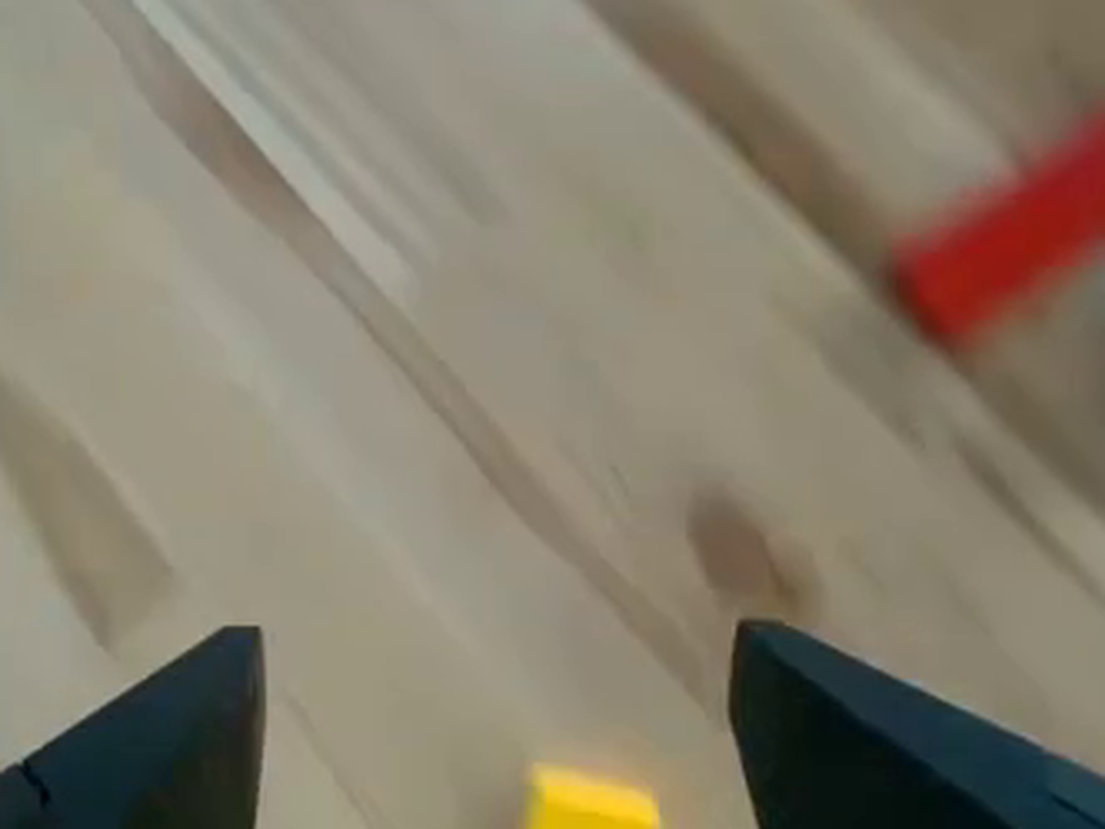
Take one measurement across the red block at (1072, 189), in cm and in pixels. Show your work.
Real span ≈ 2.2 cm
Opposite edges: (1051, 155), (1104, 240)
Span in pixels = sqrt((1104 - 1051)^2 + (240 - 155)^2) = 100 px
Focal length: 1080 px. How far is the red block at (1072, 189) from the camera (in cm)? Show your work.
Depth = focal length * real span / span in pixels = 1080 * 2.2 / 100 = 23.8 cm
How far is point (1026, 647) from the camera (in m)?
0.242
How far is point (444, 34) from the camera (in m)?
0.289
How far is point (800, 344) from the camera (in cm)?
25.9
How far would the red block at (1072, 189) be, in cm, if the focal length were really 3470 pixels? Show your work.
Depth = focal length * real span / span in pixels = 3470 * 2.2 / 100 = 76.3 cm
